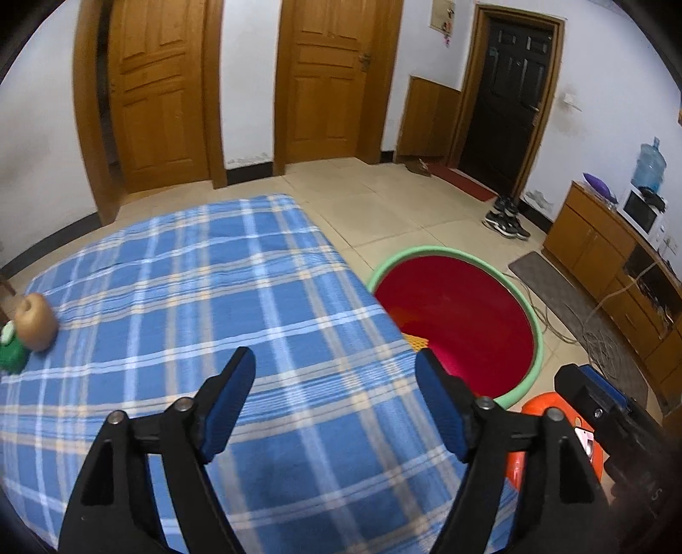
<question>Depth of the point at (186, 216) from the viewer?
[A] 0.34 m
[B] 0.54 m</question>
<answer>A</answer>
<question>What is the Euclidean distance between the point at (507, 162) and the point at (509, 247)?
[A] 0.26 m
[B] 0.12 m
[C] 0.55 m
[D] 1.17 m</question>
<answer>D</answer>
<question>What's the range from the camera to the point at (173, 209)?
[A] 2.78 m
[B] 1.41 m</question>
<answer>B</answer>
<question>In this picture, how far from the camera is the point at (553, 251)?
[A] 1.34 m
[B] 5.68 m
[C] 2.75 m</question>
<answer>A</answer>
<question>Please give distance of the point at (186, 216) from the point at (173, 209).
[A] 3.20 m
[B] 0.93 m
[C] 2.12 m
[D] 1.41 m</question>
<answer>D</answer>
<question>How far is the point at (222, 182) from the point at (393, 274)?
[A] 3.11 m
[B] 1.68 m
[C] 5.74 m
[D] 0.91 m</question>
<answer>B</answer>
